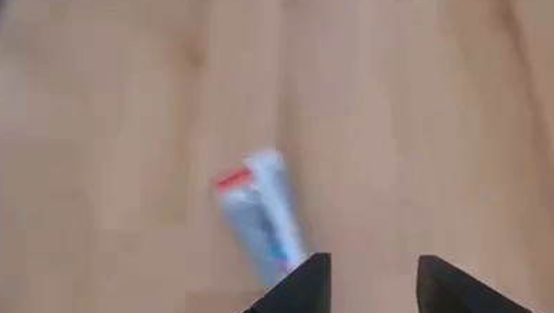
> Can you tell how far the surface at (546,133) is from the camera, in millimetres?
216 millimetres.
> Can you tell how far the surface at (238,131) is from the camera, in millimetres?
255 millimetres.
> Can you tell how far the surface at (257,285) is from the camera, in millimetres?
211 millimetres.
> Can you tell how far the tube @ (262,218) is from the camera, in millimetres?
217 millimetres.
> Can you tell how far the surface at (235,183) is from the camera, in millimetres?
233 millimetres.
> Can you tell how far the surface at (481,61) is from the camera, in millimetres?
245 millimetres.
